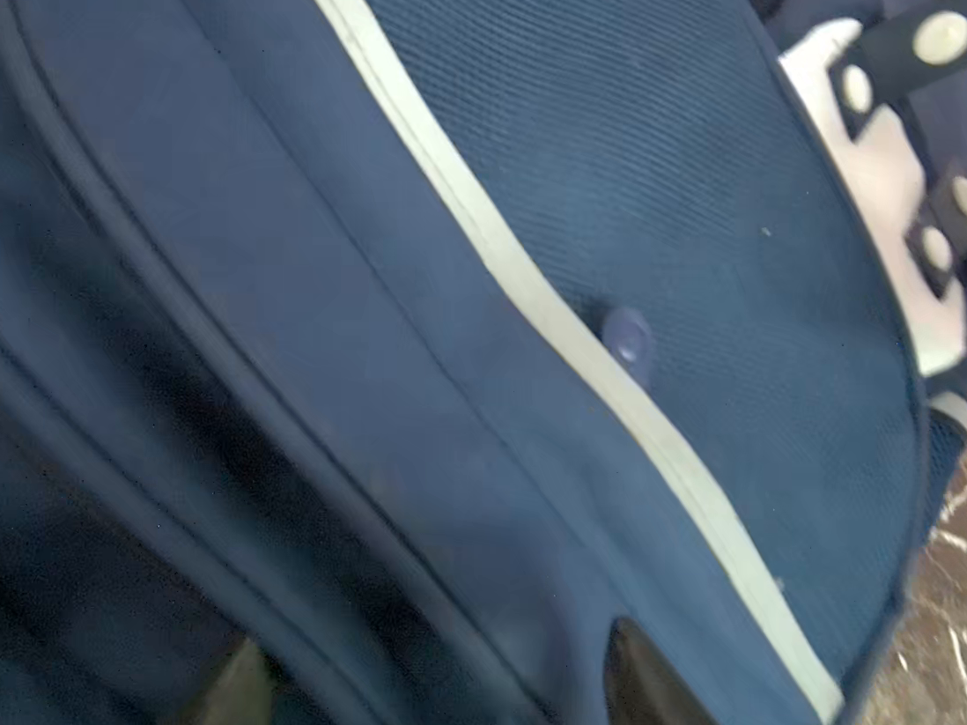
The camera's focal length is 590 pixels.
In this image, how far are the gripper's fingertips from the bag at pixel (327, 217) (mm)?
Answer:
67 mm
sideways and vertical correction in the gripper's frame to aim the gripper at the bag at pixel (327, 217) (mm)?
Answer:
left 16 mm, up 58 mm
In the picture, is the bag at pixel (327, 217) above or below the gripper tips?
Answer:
above
